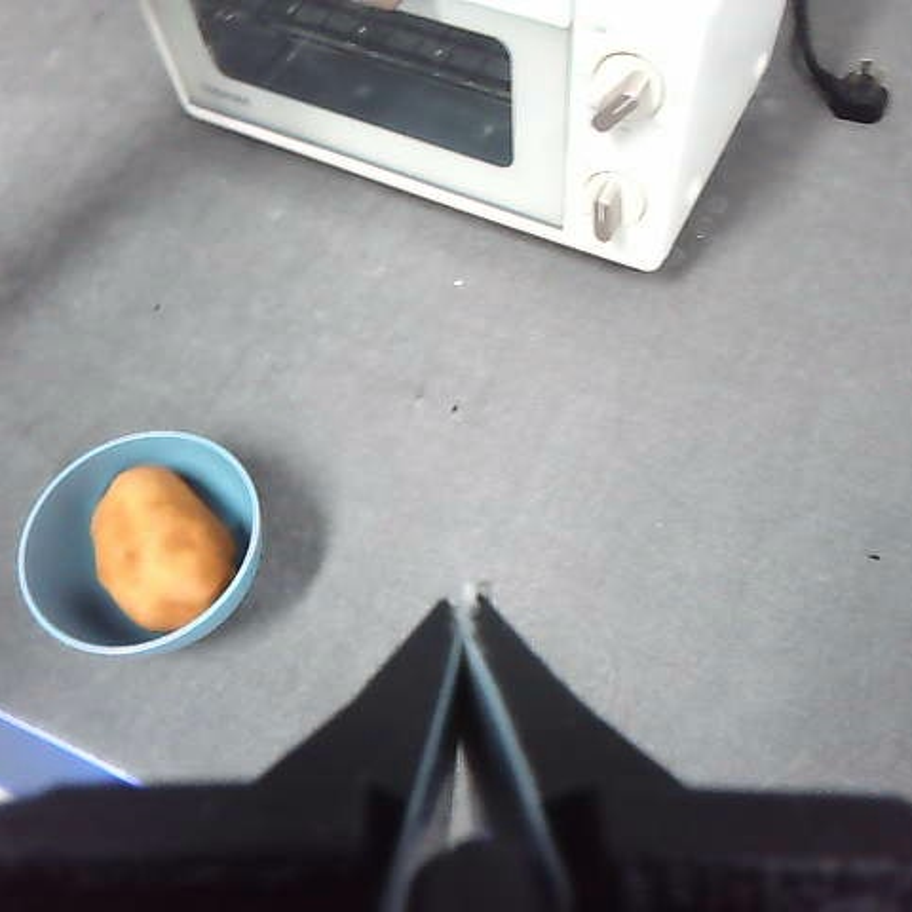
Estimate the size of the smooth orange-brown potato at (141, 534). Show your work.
Real size ~ 8.2 cm
Endpoints: (103, 496), (211, 603)
Size in the image = sqrt((211 - 103)**2 + (603 - 496)**2) = 152 px
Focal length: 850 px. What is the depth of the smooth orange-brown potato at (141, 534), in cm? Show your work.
Depth = focal length * real size / size in the image = 850 * 8.2 / 152 = 45.9 cm
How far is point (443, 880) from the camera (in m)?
0.087
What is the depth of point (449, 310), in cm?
55.6
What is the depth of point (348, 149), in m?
0.579
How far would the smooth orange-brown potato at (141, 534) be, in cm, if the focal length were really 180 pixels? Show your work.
Depth = focal length * real size / size in the image = 180 * 8.2 / 152 = 9.7 cm
